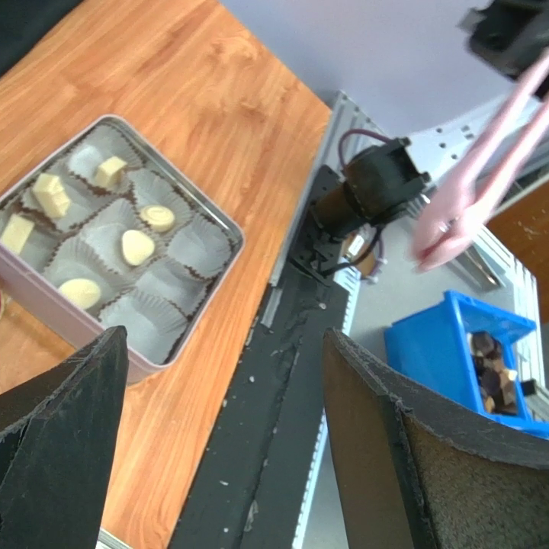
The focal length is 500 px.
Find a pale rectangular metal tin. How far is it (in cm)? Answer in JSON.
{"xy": [42, 300], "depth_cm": 37.6}
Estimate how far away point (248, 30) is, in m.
0.760
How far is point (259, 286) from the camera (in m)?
0.564
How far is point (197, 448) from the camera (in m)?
0.442
